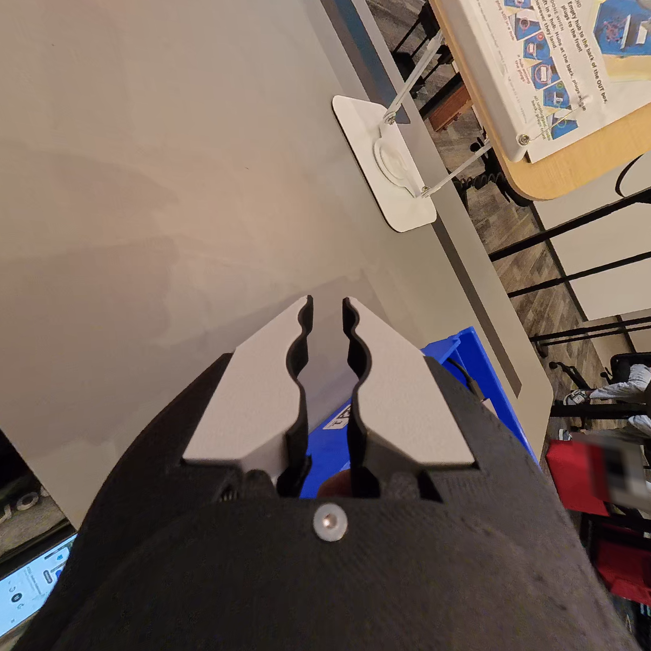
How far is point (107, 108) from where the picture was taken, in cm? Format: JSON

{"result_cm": 23.2}

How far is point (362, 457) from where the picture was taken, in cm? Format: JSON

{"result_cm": 7.4}

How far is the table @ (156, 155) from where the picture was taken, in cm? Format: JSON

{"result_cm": 24.6}

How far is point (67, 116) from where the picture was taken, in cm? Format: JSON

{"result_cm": 21.3}

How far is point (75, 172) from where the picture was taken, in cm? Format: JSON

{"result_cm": 20.7}

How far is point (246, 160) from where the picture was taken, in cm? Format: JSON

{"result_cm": 30.3}

